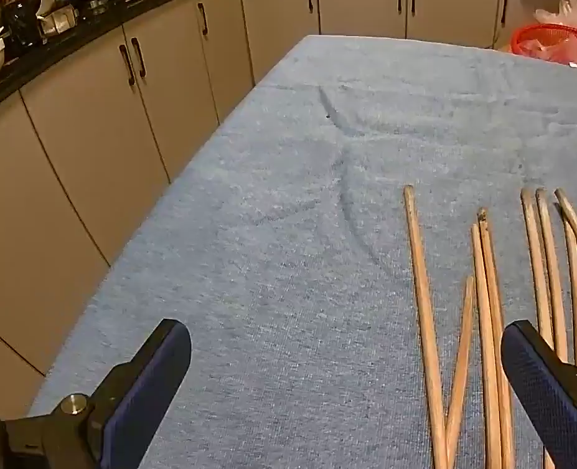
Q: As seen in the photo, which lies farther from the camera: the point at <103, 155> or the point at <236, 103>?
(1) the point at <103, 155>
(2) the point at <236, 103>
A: 2
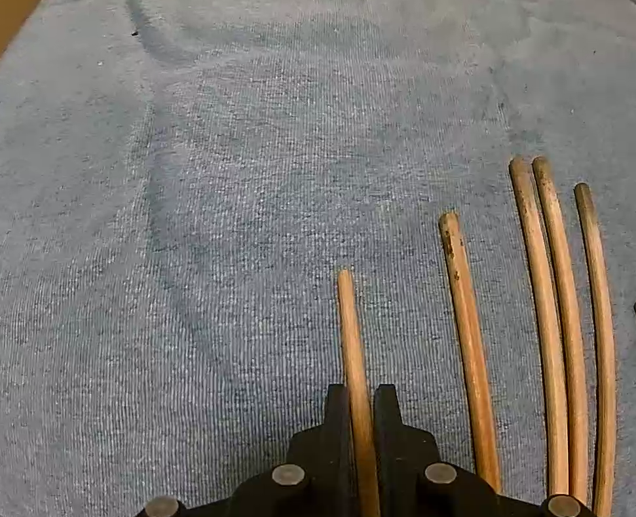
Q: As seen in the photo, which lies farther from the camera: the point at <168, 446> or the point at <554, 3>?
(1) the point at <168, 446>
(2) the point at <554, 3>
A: 2
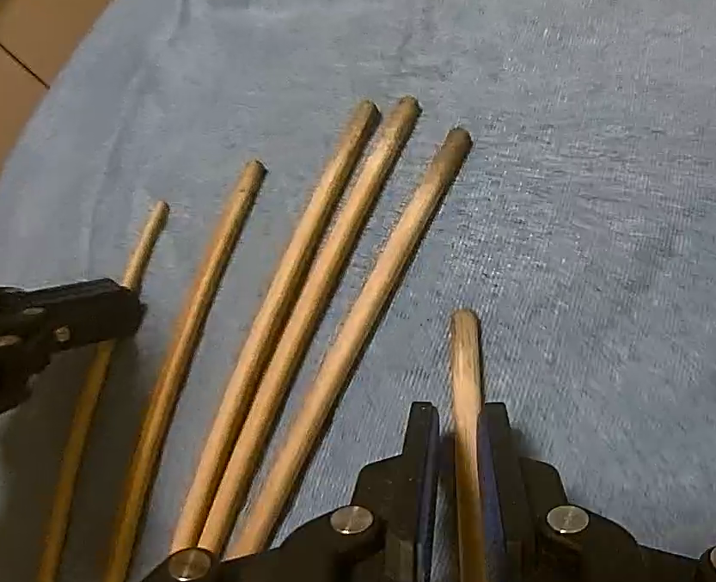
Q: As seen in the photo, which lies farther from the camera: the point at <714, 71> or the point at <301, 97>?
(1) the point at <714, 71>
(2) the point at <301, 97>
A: 2
